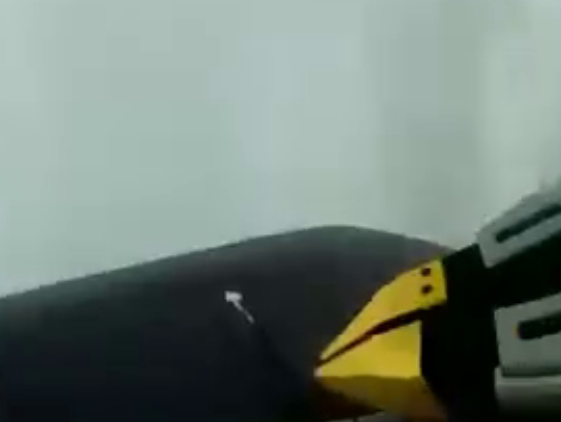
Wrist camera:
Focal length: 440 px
Give me the range from the camera to point 109,362.
Options: 11.1 centimetres | 5.9 centimetres | 38.8 centimetres | 20.7 centimetres
20.7 centimetres
Between point 129,296 and point 462,192, which is at greater depth?
Options: point 129,296 | point 462,192
point 462,192
I want to know how far point 289,416 is from the camera.
Options: 125.3 centimetres | 16.6 centimetres | 63.9 centimetres | 32.6 centimetres
16.6 centimetres
I need to know which of point 526,148 and point 19,190 is farther from the camera.
Options: point 19,190 | point 526,148
point 526,148
distance from camera to point 19,389?
Options: 17.8 centimetres | 9.3 centimetres
17.8 centimetres
How far from point 19,190 is point 129,296?
Options: 22.3 centimetres | 7.0 centimetres | 12.5 centimetres | 39.9 centimetres
12.5 centimetres
If you measured straight from point 526,148 to point 289,416 with a ruler, what would you get?
Options: 88.0 centimetres | 145.6 centimetres
88.0 centimetres
